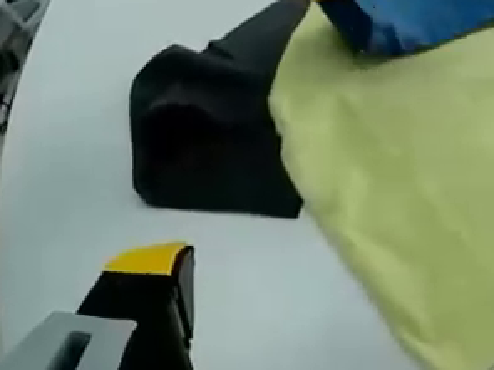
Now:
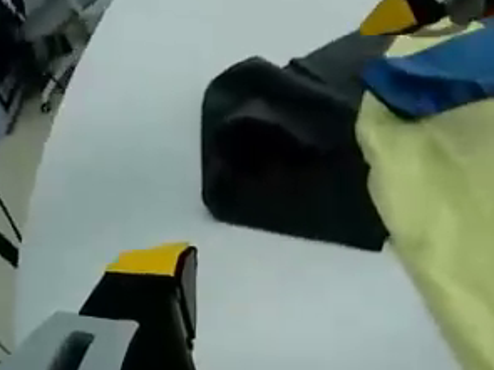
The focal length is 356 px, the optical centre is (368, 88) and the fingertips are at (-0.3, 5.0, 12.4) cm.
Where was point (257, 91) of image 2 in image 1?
[174, 77]
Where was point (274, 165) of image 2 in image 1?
[188, 147]
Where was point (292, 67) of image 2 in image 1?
[210, 50]
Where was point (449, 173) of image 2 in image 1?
[360, 133]
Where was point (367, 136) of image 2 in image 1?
[279, 107]
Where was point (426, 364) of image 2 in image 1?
[349, 323]
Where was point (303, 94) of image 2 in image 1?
[217, 74]
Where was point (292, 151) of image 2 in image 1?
[207, 130]
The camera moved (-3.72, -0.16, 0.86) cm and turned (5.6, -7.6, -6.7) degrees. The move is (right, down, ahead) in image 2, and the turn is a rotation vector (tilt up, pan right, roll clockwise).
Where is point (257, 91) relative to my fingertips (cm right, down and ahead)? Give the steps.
In image 1: (174, 77)
Lens distortion: too large to triangulate
Depth ≈ 31.5 cm
Right of the camera ≈ -10.2 cm
Down from the camera ≈ 0.2 cm
Offset = (right, down, depth) - fingertips = (-10.2, 0.2, 31.5) - (-0.3, 5.0, 12.4) = (-9.9, -4.8, 19.1) cm
Between the fingers? no
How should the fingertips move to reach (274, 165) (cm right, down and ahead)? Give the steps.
In image 1: (188, 147)
Lens distortion: too large to triangulate
Depth ≈ 25.5 cm
Right of the camera ≈ -7.0 cm
Down from the camera ≈ 5.8 cm
Offset = (right, down, depth) - fingertips = (-7.0, 5.8, 25.5) - (-0.3, 5.0, 12.4) = (-6.7, 0.8, 13.1) cm
Between the fingers? no
